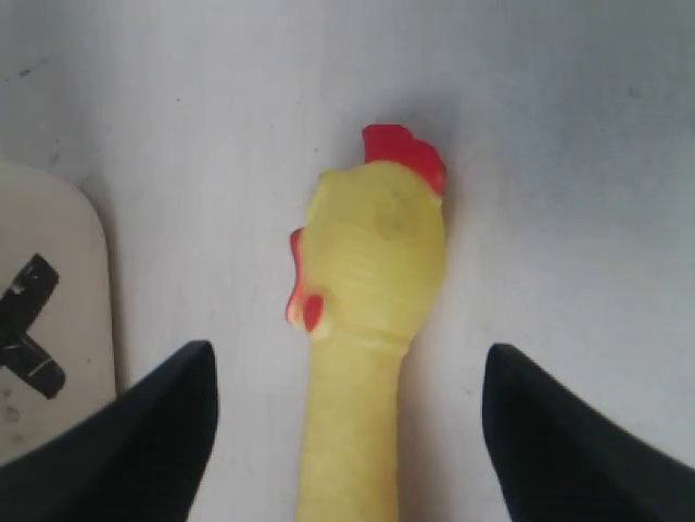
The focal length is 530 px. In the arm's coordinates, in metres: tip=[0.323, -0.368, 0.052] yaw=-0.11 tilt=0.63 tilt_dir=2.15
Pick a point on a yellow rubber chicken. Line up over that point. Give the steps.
Yellow rubber chicken: pixel (367, 250)
Where the gripper would land: (399, 363)
Error right in the image: about -0.005 m
Error up in the image: about 0.031 m
Image right, in the arm's axes = (cos(yaw), sin(yaw)) = (cos(-0.11), sin(-0.11)) = (0.994, -0.110)
Image up, in the arm's axes = (-sin(yaw), cos(yaw)) = (0.110, 0.994)
Move = error right * image right + error up * image up = -0.005 * (0.994, -0.110) + 0.031 * (0.110, 0.994) = (-0.002, 0.031) m
Goal = tip + move = (0.323, -0.368) + (-0.002, 0.031) = (0.321, -0.337) m
Distance to move = sqrt((-0.002)^2 + 0.031^2) = 0.031 m
Lined up before moving (within 0.02 m)? 0.031 >= 0.02, so no
